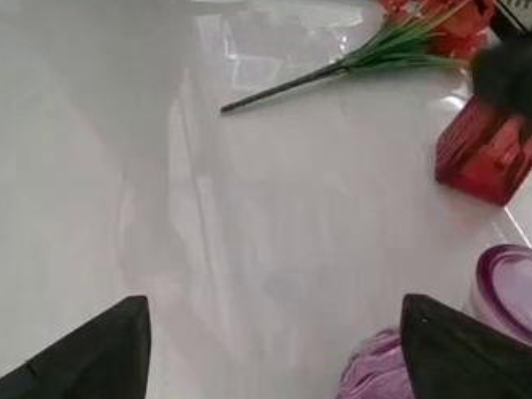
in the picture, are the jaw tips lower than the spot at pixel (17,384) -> No.
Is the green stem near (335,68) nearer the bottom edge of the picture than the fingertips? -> No.
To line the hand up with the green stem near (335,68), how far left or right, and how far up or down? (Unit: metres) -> 0.073 metres right, then 0.032 metres up.
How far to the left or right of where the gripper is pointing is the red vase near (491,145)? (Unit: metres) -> 0.158 metres right.
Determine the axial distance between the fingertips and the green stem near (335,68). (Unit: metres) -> Approx. 0.335 metres.
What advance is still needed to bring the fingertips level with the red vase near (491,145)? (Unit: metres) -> Approx. 0.235 metres.
